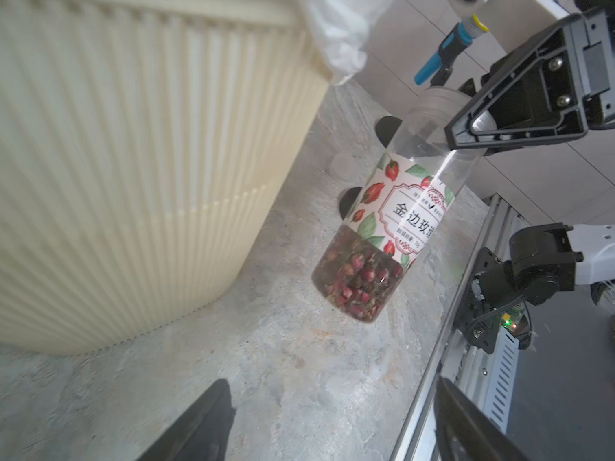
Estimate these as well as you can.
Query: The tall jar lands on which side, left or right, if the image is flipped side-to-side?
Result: left
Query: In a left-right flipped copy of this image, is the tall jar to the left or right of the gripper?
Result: left
